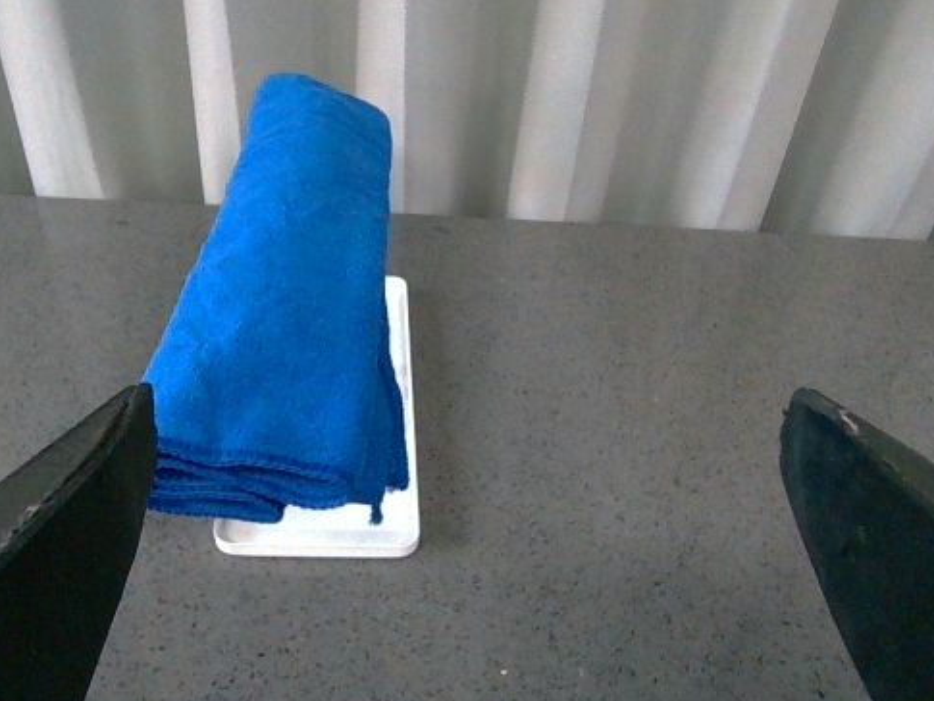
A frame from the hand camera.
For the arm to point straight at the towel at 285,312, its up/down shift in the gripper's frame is 121 mm down.
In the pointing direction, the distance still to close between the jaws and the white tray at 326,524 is 206 mm.
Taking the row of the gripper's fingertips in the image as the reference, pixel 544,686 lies below it.
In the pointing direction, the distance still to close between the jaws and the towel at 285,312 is 203 mm.
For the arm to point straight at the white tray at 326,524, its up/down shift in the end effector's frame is 260 mm down.
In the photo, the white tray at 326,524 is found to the left of the gripper.
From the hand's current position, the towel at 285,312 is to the left.
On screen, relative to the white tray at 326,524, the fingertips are higher.
